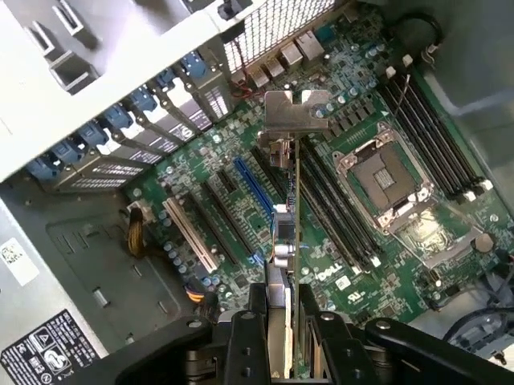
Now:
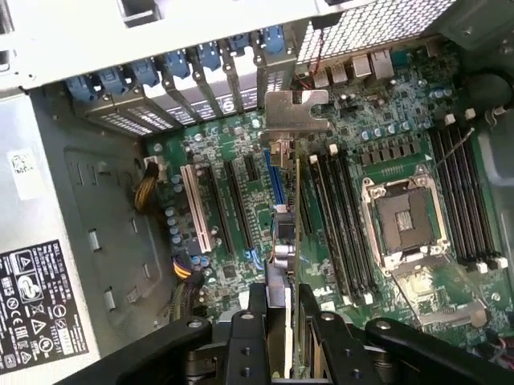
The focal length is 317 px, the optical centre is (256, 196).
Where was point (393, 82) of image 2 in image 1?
[327, 56]
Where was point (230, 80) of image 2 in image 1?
[172, 112]
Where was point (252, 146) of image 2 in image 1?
[221, 160]
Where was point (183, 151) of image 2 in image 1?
[160, 187]
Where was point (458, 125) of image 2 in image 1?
[401, 74]
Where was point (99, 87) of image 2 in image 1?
[58, 162]
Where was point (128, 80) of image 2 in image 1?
[82, 146]
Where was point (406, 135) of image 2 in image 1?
[358, 100]
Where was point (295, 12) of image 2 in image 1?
[199, 37]
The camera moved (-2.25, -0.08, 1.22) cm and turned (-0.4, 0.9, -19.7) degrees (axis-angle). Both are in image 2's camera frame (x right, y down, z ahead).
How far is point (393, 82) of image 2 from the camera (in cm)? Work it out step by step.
In image 1: (327, 56)
Lens distortion: small
Without the rotation = (327, 56) rotated by (0.4, -0.9, 19.7) degrees = (365, 85)
Shift in x = 365 - 393 = -28 px
Pixels from centre = 365 - 256 = 109 px
Depth = (focal length * move right - pixels from centre * move ahead) / shift = (317 * (-2.25) - 109 * 1.22) / (-28) = (-713.25 - 132.98) / (-28) = -846.23 / (-28) = 30.2 cm
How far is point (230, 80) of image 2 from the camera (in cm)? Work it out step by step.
In image 1: (172, 112)
Lens distortion: small
Without the rotation = (172, 112) rotated by (0.4, -0.9, 19.7) degrees = (200, 85)
Shift in x = 200 - 230 = -30 px
Pixels from centre = 200 - 256 = -56 px
Depth = (focal length * move right - pixels from centre * move ahead) / shift = (317 * (-2.25) - (-56) * 1.22) / (-30) = (-713.25 - (-68.32)) / (-30) = -644.93 / (-30) = 21.5 cm
